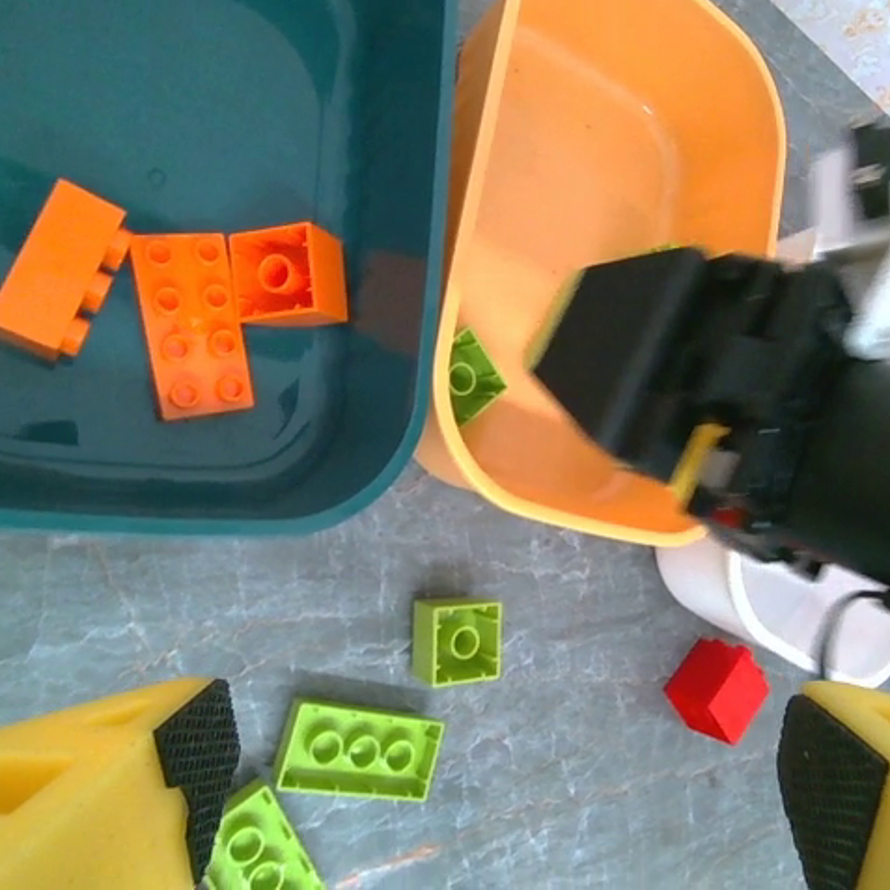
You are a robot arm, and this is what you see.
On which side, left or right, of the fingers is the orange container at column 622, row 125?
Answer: right
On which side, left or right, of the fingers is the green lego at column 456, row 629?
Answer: left
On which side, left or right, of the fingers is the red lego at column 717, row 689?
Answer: right
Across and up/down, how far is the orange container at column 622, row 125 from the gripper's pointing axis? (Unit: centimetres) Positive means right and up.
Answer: 5.8, 5.5
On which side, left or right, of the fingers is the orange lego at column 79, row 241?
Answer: left
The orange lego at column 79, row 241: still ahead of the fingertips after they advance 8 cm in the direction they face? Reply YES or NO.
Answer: YES
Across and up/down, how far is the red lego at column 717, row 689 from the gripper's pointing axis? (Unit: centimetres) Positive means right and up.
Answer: 10.7, -20.2
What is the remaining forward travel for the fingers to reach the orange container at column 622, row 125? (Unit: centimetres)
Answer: 34.5
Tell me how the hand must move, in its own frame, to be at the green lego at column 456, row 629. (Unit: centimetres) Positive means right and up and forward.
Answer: -2.1, -12.6, 16.6
